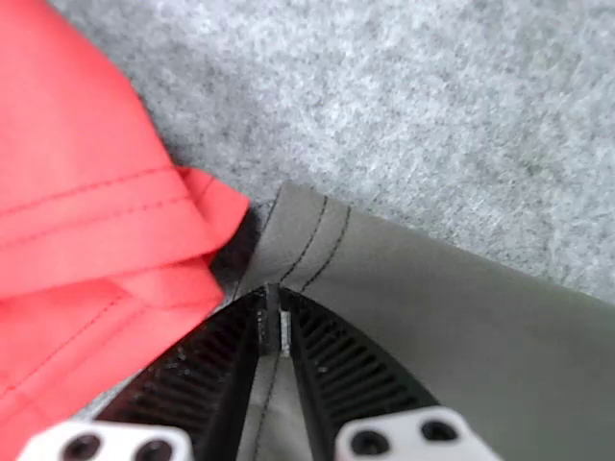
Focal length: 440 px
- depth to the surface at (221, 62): 10.9 cm
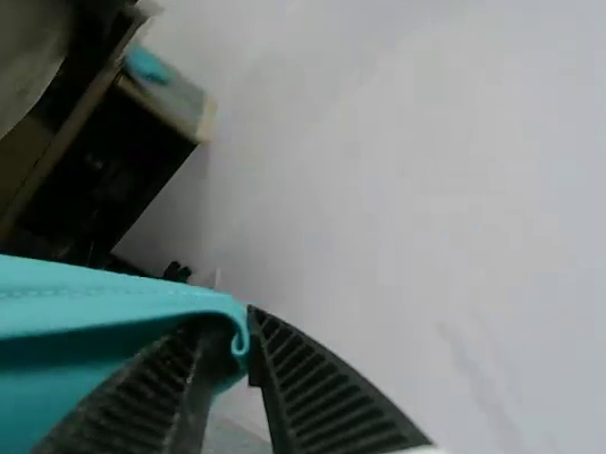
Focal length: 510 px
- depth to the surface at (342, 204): 84.5 cm
